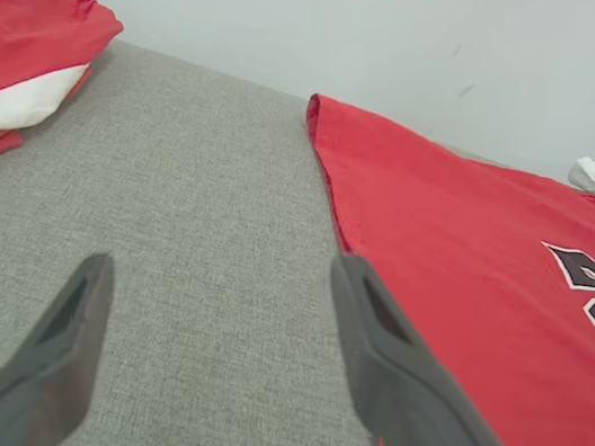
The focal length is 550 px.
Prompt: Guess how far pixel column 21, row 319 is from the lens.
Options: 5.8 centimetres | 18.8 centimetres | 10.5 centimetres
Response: 18.8 centimetres

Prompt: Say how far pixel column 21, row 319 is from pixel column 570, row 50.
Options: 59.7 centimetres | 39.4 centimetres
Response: 59.7 centimetres

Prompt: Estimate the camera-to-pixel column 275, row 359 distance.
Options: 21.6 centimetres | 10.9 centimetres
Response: 21.6 centimetres

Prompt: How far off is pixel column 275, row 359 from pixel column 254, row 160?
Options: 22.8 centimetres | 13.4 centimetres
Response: 13.4 centimetres

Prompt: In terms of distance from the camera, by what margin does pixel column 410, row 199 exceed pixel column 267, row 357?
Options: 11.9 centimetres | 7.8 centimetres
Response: 11.9 centimetres

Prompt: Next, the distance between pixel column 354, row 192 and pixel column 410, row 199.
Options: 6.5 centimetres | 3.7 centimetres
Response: 3.7 centimetres

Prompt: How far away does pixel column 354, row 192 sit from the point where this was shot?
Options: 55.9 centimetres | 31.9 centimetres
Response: 31.9 centimetres

